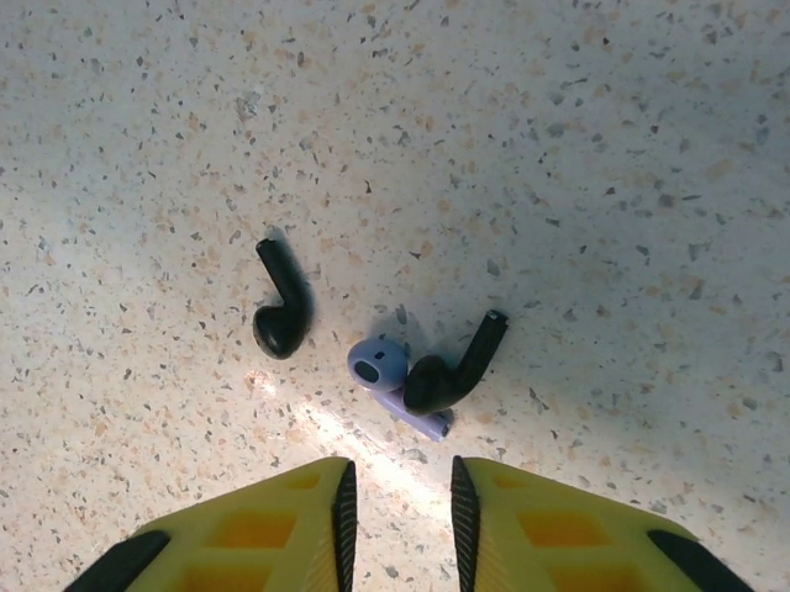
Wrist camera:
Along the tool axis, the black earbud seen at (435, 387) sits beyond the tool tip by 2.8 cm.
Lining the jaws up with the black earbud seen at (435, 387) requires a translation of 0.8 cm right and 0.1 cm up.
